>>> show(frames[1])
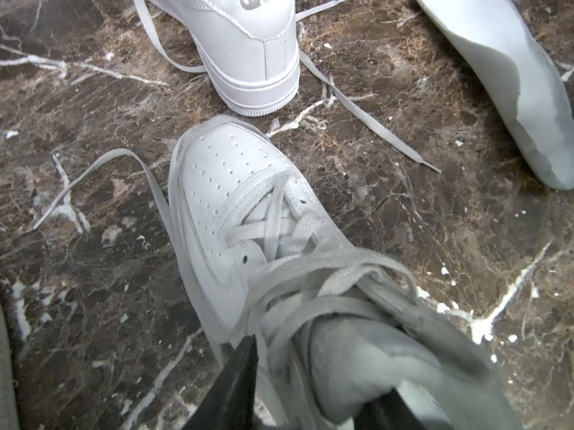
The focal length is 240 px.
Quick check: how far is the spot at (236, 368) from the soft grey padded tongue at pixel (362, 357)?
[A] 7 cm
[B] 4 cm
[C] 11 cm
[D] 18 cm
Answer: B
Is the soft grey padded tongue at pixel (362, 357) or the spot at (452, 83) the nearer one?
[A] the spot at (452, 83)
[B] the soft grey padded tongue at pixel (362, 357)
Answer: B
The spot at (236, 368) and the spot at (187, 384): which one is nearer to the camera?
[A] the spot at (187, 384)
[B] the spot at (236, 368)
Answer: B
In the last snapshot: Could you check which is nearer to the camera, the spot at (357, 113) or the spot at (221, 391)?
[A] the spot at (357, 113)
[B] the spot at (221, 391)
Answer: B
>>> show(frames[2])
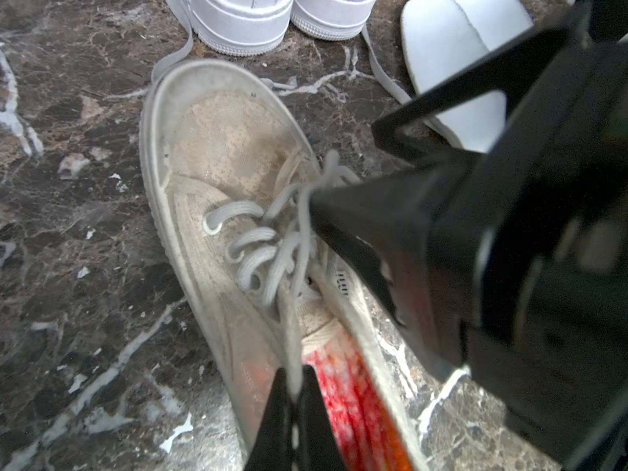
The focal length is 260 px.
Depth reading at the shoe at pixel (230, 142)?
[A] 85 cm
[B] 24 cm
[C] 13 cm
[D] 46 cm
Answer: C
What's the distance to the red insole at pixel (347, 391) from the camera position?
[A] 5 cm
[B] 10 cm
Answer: B
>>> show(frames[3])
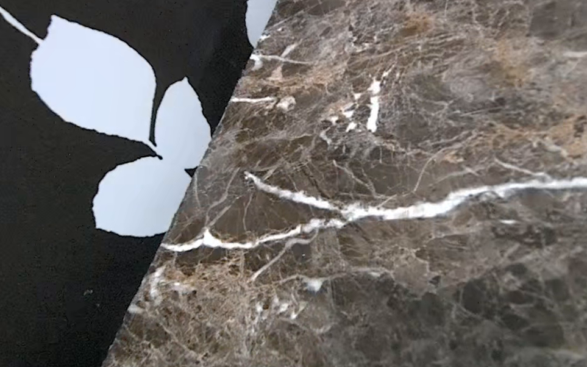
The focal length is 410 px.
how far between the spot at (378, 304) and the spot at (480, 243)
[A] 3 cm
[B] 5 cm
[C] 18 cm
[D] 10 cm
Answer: B
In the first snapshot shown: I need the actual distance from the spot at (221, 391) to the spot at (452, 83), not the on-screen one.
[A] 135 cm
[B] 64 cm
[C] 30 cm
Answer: C
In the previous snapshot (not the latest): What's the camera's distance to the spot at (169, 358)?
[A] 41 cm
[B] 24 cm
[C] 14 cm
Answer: C
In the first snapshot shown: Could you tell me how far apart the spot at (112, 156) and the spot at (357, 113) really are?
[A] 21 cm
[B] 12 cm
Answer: A
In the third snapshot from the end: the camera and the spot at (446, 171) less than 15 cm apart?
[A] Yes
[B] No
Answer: B
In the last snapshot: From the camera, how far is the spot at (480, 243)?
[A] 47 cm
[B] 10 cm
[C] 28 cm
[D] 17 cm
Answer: D
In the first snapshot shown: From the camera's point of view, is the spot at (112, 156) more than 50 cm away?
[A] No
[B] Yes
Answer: A
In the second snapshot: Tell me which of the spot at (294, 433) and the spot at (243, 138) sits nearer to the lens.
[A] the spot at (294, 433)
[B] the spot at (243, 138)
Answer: A
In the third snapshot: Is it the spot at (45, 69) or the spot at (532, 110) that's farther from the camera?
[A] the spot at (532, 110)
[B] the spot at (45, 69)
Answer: B
